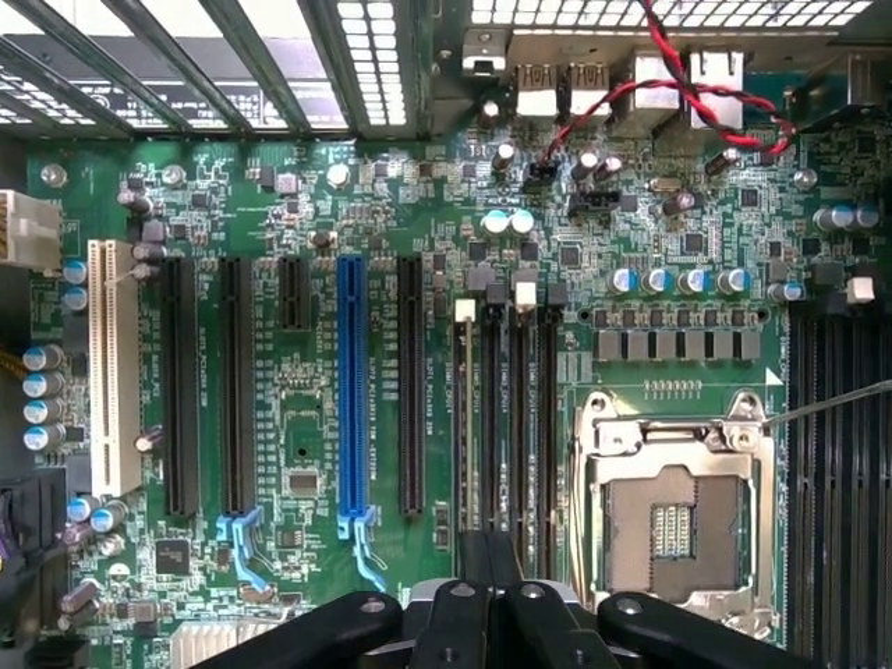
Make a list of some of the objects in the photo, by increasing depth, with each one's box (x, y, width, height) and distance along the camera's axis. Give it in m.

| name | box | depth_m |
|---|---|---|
| white PCI slot | [88, 240, 54, 256] | 0.182 |
| cylindrical capacitor | [117, 190, 36, 26] | 0.186 |
| cylindrical capacitor | [22, 371, 42, 28] | 0.187 |
| cylindrical capacitor | [22, 397, 44, 28] | 0.187 |
| cylindrical capacitor | [61, 287, 27, 25] | 0.187 |
| cylindrical capacitor | [492, 142, 25, 31] | 0.188 |
| cylindrical capacitor | [22, 344, 42, 28] | 0.188 |
| black RAM slot | [279, 256, 33, 74] | 0.188 |
| black RAM slot | [397, 255, 29, 262] | 0.188 |
| cylindrical capacitor | [22, 424, 44, 28] | 0.189 |
| cylindrical capacitor | [704, 148, 36, 29] | 0.190 |
| black RAM slot | [159, 258, 42, 259] | 0.190 |
| cylindrical capacitor | [67, 495, 35, 28] | 0.190 |
| cylindrical capacitor | [91, 499, 37, 35] | 0.191 |
| cylindrical capacitor | [662, 191, 33, 25] | 0.191 |
| cylindrical capacitor | [59, 578, 41, 37] | 0.194 |
| cylindrical capacitor | [677, 269, 28, 26] | 0.194 |
| cylindrical capacitor | [715, 268, 33, 27] | 0.194 |
| cylindrical capacitor | [813, 205, 41, 28] | 0.195 |
| black RAM slot | [219, 258, 36, 258] | 0.195 |

